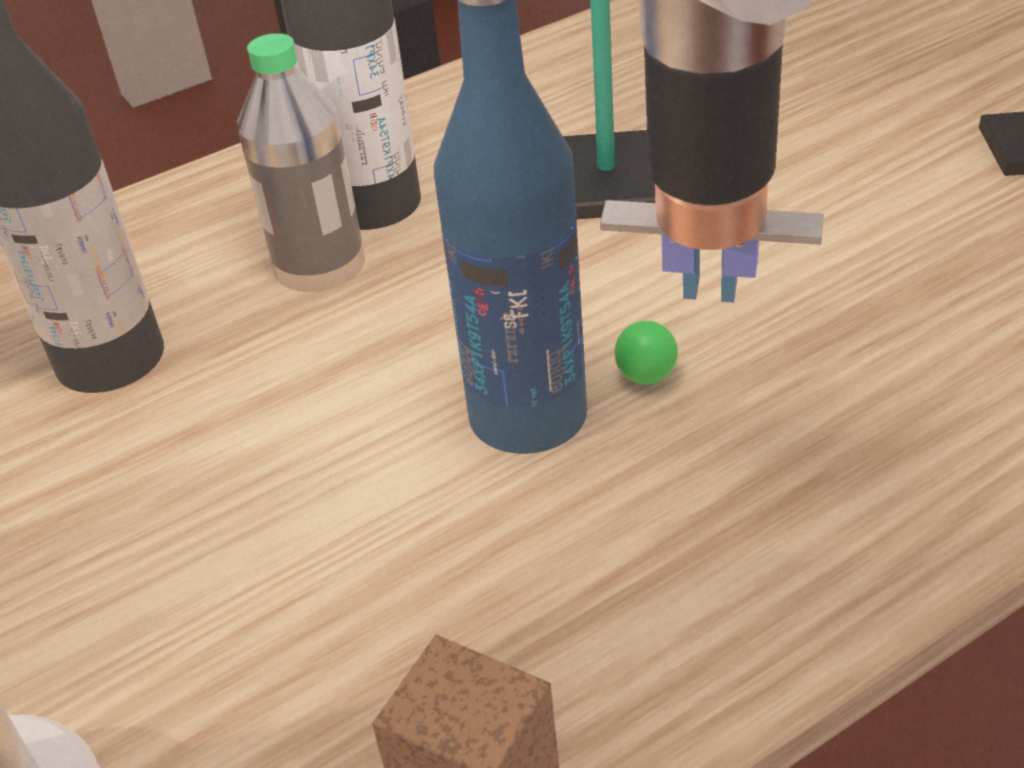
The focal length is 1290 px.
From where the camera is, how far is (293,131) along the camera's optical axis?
853 mm

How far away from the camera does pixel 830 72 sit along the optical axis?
1107mm

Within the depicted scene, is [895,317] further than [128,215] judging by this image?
No

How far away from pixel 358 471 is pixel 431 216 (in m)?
0.271

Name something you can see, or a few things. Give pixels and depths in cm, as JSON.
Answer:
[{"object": "bottle", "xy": [298, 172], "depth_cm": 86.9}]

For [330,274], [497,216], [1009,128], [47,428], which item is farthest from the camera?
[1009,128]

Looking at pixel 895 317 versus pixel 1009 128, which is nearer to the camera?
pixel 895 317

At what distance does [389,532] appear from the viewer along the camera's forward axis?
0.758 meters

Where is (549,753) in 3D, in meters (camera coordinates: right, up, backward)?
(0.018, -0.174, -0.609)

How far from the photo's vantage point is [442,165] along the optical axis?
27.02 inches

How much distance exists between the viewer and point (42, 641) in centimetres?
71.9

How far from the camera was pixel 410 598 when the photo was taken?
721mm

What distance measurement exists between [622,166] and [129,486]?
44.2 centimetres

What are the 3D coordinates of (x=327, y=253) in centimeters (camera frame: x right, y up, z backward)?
(-13.1, 9.2, -91.7)

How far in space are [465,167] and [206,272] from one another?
35.7cm

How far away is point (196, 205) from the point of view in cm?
103.3

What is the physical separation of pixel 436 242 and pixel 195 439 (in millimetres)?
246

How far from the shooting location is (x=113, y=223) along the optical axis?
0.817 m
